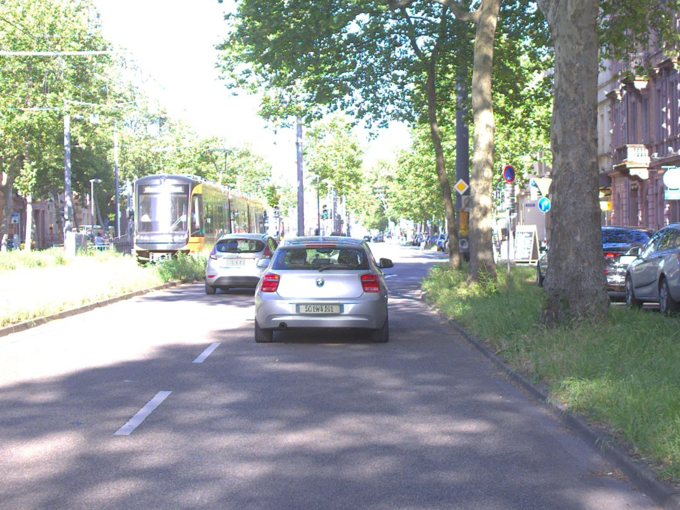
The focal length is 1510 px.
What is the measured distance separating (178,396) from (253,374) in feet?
6.92

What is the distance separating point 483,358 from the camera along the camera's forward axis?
58.9 feet

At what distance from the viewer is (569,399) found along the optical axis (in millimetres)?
12792

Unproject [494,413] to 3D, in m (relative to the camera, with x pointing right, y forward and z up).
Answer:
(1.31, 12.74, -1.33)

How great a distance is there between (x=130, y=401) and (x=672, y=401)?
16.9 feet

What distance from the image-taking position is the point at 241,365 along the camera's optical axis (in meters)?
17.2

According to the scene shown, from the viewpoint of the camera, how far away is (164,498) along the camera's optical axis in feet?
28.3

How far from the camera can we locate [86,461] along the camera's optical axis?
9972mm

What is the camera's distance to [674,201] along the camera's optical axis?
64.9m

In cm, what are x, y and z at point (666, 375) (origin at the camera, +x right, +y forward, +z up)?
(281, 1297, -103)

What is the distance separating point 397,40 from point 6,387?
93.1 ft

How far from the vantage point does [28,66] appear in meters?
61.1

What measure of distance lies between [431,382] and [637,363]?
2.38m

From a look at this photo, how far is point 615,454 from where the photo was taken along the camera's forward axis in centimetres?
959

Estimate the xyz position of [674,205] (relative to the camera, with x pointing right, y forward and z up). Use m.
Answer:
(14.39, 64.80, 2.11)

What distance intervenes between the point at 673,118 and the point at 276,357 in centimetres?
4891

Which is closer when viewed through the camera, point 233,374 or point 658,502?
point 658,502

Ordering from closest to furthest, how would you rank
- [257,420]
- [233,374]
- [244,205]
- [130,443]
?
[130,443] → [257,420] → [233,374] → [244,205]

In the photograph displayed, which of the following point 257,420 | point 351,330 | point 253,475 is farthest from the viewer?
point 351,330

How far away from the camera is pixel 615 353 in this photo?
14.4m

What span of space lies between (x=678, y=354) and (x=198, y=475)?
5.59 m

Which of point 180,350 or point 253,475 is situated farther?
point 180,350

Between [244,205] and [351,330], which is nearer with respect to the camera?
[351,330]
